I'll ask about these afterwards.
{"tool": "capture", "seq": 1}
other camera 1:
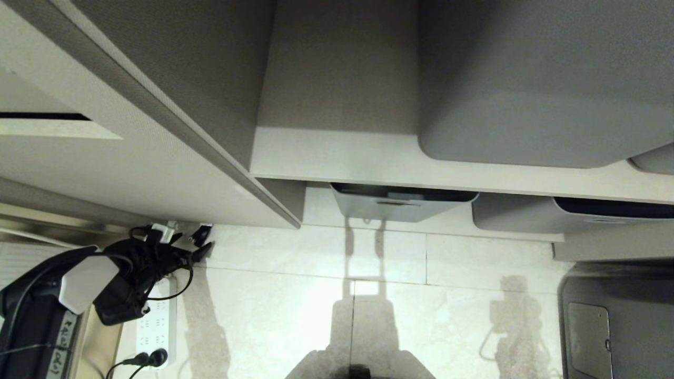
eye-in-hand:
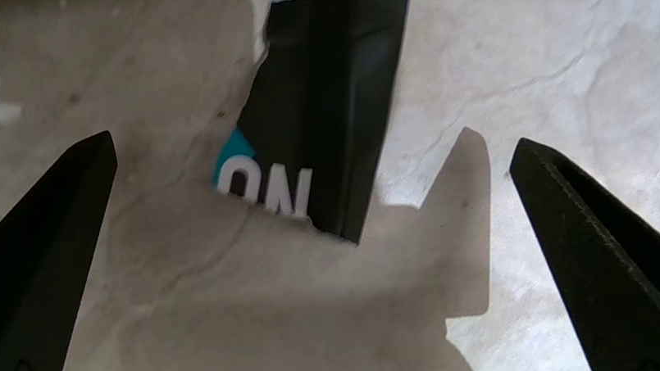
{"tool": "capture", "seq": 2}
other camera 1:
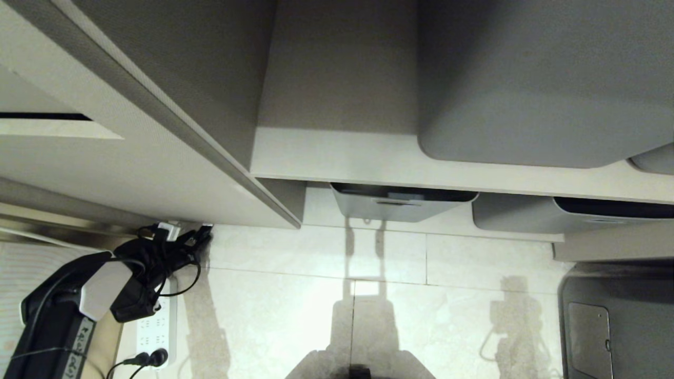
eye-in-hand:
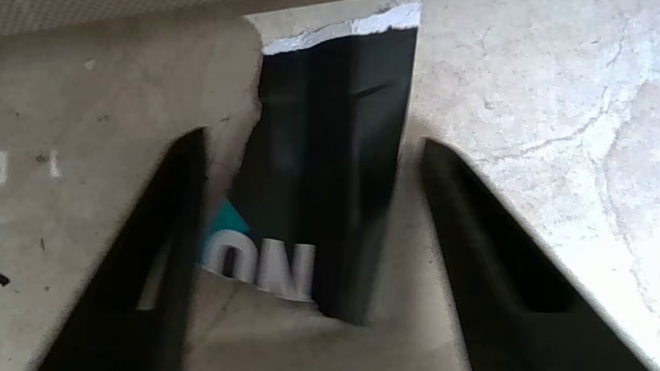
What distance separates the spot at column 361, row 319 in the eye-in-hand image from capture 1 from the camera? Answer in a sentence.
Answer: From the lens, the spot at column 361, row 319 in the eye-in-hand image from capture 1 is about 13.3 cm away.
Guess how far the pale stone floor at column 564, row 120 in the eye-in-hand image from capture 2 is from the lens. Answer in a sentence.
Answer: The camera depth at the pale stone floor at column 564, row 120 in the eye-in-hand image from capture 2 is 12.9 cm.
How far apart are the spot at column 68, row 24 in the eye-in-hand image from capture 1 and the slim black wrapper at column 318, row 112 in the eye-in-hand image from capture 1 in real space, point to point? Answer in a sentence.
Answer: A string stretched from the spot at column 68, row 24 in the eye-in-hand image from capture 1 to the slim black wrapper at column 318, row 112 in the eye-in-hand image from capture 1 would measure 6.2 cm.
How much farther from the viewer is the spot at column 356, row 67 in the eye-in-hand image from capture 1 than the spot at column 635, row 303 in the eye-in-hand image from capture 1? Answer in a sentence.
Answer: The difference in camera distance, the spot at column 356, row 67 in the eye-in-hand image from capture 1 minus the spot at column 635, row 303 in the eye-in-hand image from capture 1, is 4.4 cm.
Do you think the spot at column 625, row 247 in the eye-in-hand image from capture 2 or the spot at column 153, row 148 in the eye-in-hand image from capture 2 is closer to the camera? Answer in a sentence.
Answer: Looking at the spot at column 625, row 247 in the eye-in-hand image from capture 2 and the spot at column 153, row 148 in the eye-in-hand image from capture 2, the camera sits closer to the spot at column 153, row 148 in the eye-in-hand image from capture 2.
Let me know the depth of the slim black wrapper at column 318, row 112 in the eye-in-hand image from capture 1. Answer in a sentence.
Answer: Relative to the camera, the slim black wrapper at column 318, row 112 in the eye-in-hand image from capture 1 sits at a depth of 12.6 cm.
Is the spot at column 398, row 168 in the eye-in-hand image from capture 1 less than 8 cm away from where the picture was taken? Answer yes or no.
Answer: No
